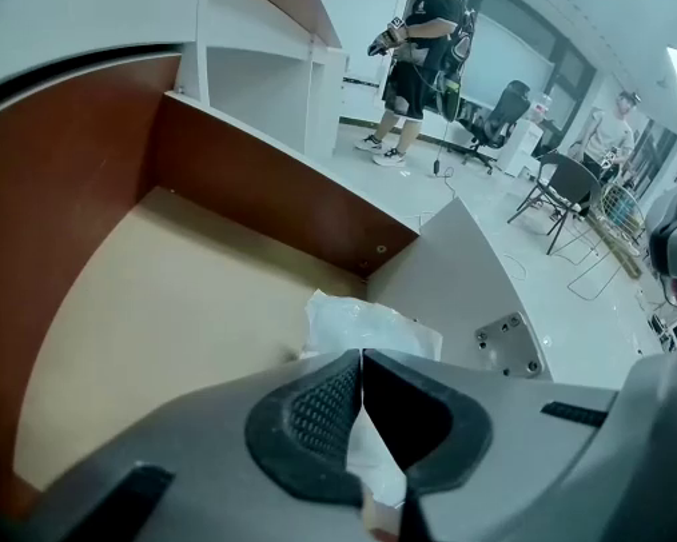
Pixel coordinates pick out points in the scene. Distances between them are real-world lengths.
Length of the straight line joining the spot at [349, 115] and the spot at [269, 330]?

112.1 in

Could you tell me how far apart the spot at [322, 247] and the spot at [212, 244] really are?

4.6 in

Distance of the spot at [227, 338] relative to the spot at [291, 200]?

5.3 in

Is the gap between the camera and the spot at [227, 338] smaller than 2.7 in?

no

Out of the spot at [212, 244] and the spot at [349, 115], which is closer in?

the spot at [212, 244]

